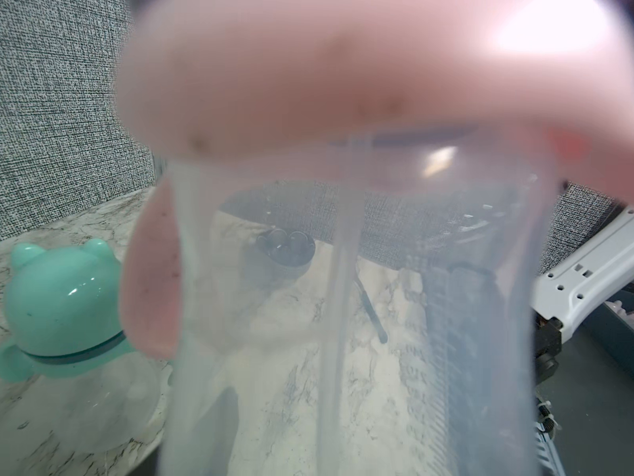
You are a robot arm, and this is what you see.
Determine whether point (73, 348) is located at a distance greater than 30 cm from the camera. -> Nope.
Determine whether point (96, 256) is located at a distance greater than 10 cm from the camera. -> Yep.
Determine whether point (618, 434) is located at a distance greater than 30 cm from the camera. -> Yep.
